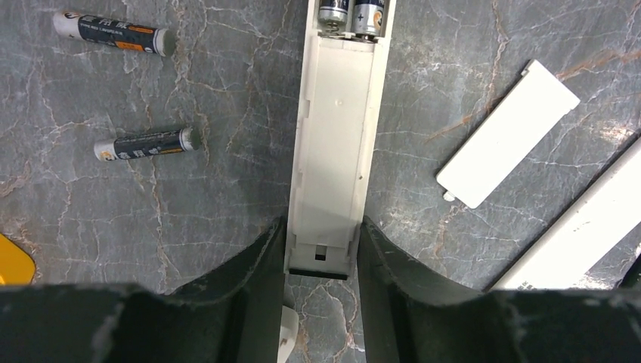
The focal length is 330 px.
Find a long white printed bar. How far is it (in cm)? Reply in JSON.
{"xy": [540, 101], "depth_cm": 13.2}
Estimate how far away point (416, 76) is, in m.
0.13
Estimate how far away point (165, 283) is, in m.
0.16
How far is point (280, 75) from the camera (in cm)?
13.4
